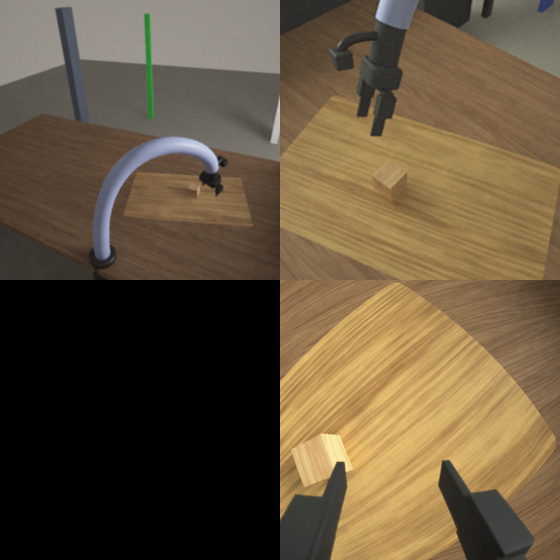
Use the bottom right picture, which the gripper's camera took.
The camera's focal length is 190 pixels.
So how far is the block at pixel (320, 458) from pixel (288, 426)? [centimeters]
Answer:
I get 9.3 centimeters.
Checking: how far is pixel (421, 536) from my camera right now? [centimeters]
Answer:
18.5 centimeters or so.
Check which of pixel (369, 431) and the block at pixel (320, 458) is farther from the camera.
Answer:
Pixel (369, 431) is deeper.
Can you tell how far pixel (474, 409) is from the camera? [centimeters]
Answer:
The depth is 19.9 centimeters.
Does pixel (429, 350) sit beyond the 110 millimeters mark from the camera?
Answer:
yes
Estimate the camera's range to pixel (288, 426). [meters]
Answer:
Around 0.202 meters.
